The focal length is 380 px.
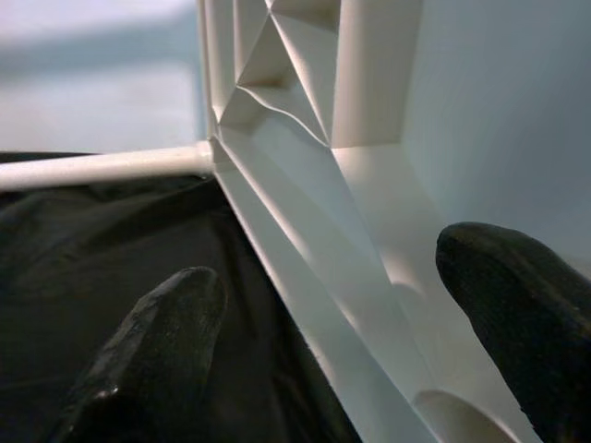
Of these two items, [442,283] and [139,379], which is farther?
[442,283]

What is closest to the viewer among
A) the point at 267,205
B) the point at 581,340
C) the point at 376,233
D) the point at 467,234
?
the point at 581,340

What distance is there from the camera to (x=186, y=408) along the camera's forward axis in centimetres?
7.4

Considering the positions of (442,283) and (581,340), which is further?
(442,283)

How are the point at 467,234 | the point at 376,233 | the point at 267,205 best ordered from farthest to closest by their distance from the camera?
the point at 267,205, the point at 376,233, the point at 467,234

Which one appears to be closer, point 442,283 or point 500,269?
point 500,269

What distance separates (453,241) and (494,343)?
25mm

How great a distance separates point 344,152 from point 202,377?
90 mm

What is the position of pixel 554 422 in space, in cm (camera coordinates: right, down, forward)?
(4.4, 3.5, 6.2)

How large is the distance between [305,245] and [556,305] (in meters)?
0.130

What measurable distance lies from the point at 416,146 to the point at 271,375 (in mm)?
179

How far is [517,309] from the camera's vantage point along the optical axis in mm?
68

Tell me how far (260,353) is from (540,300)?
22.0cm

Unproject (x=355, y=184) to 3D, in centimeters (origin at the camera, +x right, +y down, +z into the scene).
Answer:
(2.2, -1.1, 13.2)

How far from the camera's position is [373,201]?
128 millimetres

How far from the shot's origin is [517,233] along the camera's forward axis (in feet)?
0.258

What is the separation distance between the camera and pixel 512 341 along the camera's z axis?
0.071 m

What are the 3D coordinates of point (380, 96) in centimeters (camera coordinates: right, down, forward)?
(3.1, -4.3, 13.4)

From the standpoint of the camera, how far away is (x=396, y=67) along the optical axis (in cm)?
13.2

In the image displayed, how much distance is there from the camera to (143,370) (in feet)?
0.201

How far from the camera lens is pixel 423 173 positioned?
0.450 feet

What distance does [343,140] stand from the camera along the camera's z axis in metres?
0.136

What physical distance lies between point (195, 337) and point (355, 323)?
7.5 cm
